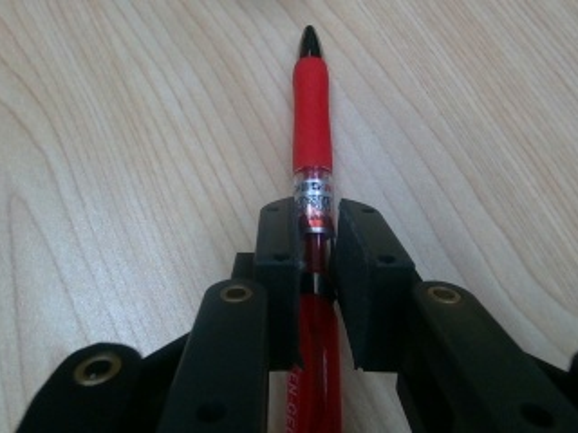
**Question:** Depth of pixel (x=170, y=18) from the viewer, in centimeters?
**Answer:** 14.0 centimeters

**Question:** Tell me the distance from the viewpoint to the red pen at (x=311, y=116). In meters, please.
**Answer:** 0.100 meters

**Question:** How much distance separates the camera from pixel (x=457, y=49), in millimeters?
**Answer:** 141 millimeters

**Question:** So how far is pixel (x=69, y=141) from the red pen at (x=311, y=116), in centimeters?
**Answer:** 7.8 centimeters

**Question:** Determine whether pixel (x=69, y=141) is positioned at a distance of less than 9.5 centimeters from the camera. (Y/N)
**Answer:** N

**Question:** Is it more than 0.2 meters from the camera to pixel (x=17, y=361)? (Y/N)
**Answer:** N

